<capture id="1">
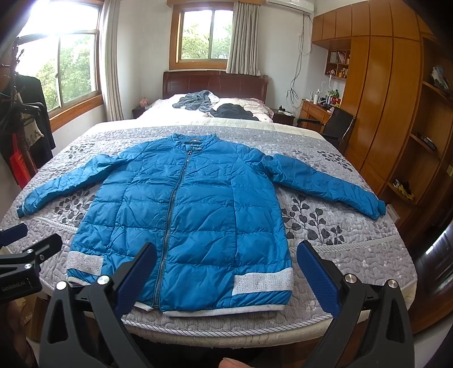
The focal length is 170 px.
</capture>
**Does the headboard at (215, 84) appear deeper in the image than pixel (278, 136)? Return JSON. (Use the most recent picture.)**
{"result": true}

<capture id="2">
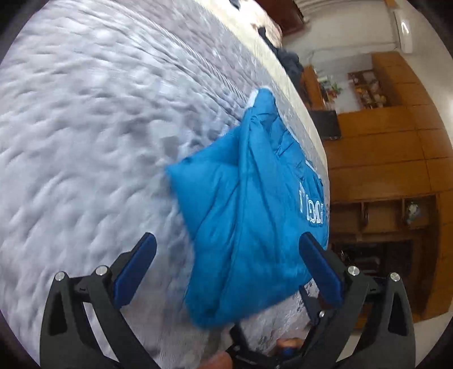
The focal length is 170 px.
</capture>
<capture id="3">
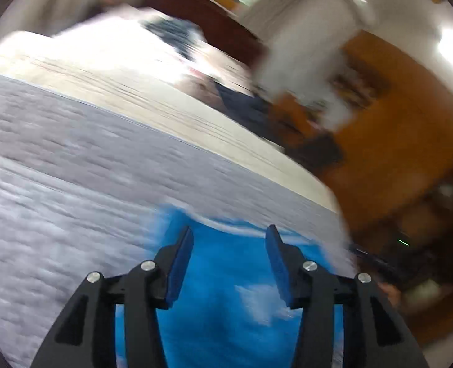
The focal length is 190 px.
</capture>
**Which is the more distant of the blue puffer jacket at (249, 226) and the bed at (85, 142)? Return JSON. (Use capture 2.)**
{"result": "blue puffer jacket"}

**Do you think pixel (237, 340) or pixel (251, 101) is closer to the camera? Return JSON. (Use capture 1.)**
{"result": "pixel (237, 340)"}

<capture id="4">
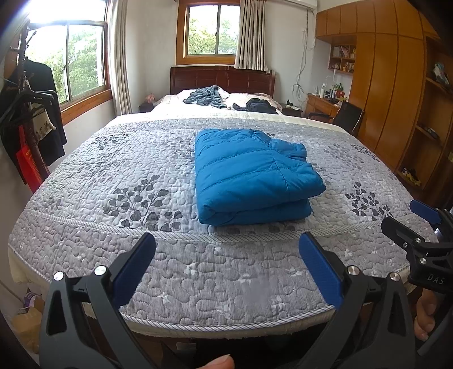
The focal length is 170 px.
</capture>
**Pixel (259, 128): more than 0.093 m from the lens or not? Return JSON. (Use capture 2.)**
{"result": true}

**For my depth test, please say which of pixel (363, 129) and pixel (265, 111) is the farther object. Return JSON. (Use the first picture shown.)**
{"result": "pixel (265, 111)"}

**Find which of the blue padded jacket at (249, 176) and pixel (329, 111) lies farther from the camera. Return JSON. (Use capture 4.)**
{"result": "pixel (329, 111)"}

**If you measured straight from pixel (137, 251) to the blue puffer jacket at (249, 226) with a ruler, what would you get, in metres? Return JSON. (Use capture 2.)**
{"result_m": 0.1}

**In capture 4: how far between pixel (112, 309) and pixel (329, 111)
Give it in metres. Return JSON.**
{"result_m": 2.9}

